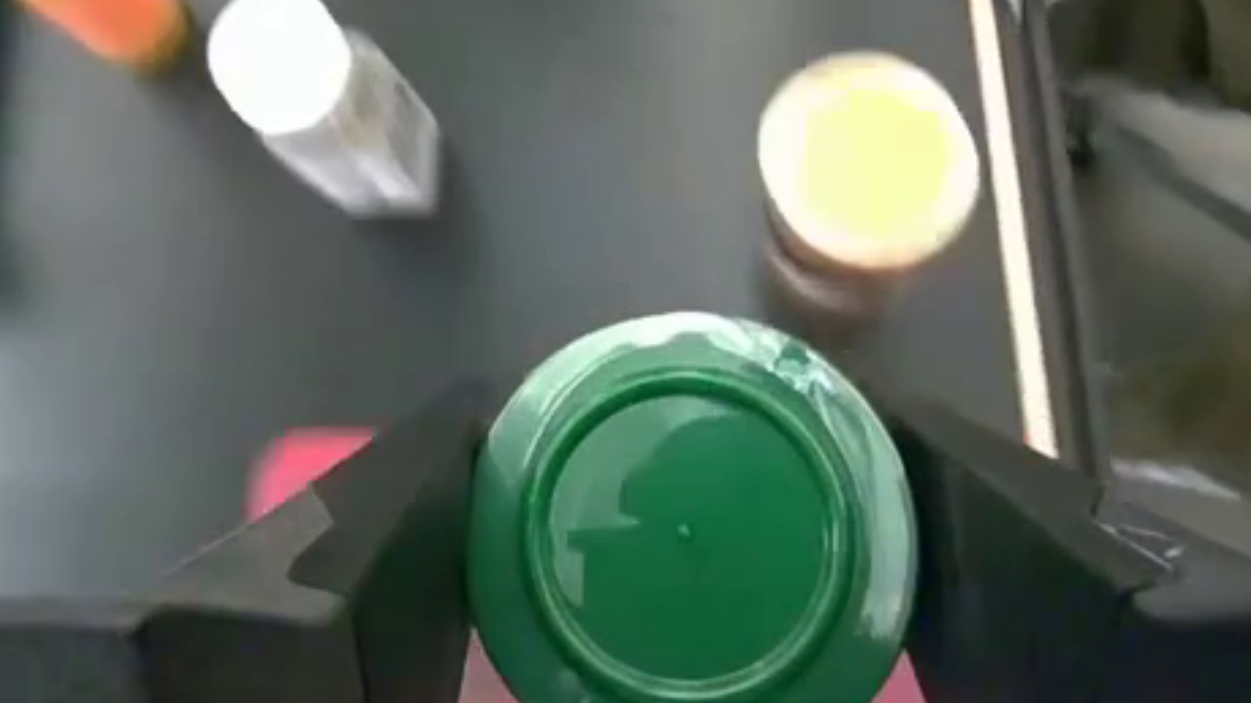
If you nudge a selection box from the green-lidded jar located at (693, 533) to the white-lidded spice jar located at (308, 80) on this image using arrow keys, do you press right or left?
A. right B. left
Answer:
B. left
With pixel x growing to the right, is the x of the white-lidded spice jar located at (308, 80) minus the x of the green-lidded jar located at (693, 533) negative or positive?
A. positive B. negative
Answer:
B. negative
With +z pointing forward from the camera, does the green-lidded jar located at (693, 533) have the lesser z coordinate compared with the white-lidded spice jar located at (308, 80)?
A. yes B. no
Answer:
A. yes
If the green-lidded jar located at (693, 533) and the white-lidded spice jar located at (308, 80) swapped places, would the green-lidded jar located at (693, 533) end up closer to the camera than it is now?
A. yes B. no
Answer:
B. no
